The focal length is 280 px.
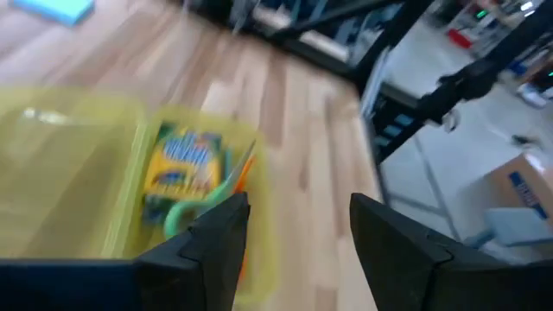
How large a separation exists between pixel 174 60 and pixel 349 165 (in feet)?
1.095

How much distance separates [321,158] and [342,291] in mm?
204

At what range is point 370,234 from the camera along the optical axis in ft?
0.287

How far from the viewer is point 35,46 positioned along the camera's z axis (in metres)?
0.345

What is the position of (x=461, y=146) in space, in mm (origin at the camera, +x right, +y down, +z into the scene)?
(1972, -125, 2986)

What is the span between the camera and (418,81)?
3.559 meters

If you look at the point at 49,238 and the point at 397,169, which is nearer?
the point at 49,238

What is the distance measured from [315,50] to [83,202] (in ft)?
1.885

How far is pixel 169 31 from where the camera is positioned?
1.605 feet

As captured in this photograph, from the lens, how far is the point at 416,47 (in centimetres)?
454.6

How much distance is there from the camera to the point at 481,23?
16.426 ft

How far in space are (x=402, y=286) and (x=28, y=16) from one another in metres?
0.520

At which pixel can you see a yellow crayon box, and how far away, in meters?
(186, 168), 0.298 meters

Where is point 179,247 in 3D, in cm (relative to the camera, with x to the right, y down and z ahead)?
(-2.2, 2.0, 6.3)

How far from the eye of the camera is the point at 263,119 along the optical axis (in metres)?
0.453

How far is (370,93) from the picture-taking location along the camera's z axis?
61.6 centimetres

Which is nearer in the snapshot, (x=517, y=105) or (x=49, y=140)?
(x=49, y=140)

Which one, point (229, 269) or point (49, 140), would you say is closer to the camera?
point (229, 269)
